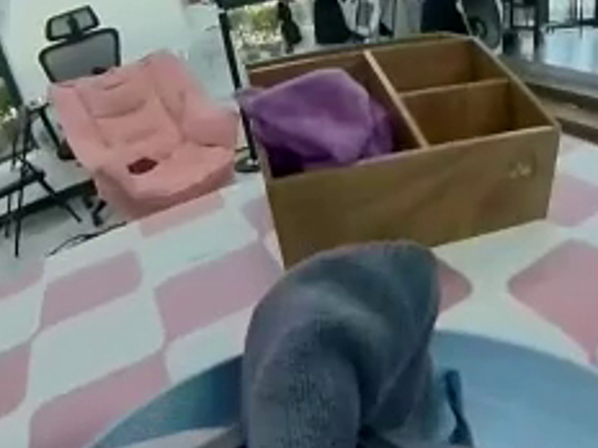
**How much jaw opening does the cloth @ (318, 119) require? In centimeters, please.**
About 5.4 centimeters.

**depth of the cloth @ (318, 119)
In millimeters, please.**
About 215 millimeters.

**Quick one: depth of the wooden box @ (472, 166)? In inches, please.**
About 9.0 inches.

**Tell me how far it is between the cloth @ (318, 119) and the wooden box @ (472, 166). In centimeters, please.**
About 10.0 centimeters.

